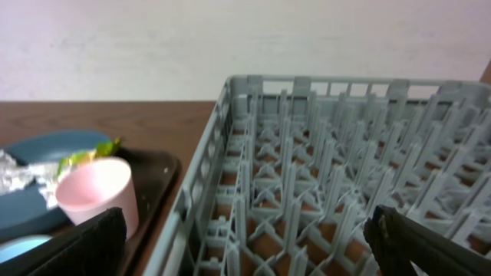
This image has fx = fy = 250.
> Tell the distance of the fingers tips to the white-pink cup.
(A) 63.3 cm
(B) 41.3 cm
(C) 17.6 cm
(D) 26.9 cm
(D) 26.9 cm
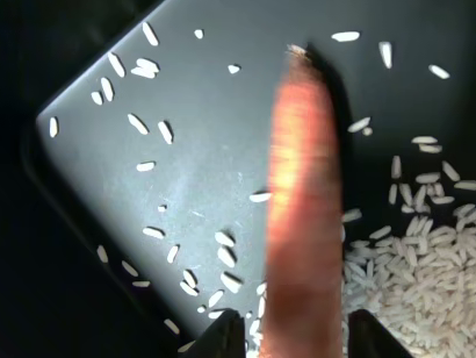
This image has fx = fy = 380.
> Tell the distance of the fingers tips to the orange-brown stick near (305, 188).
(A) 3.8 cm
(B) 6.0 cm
(A) 3.8 cm
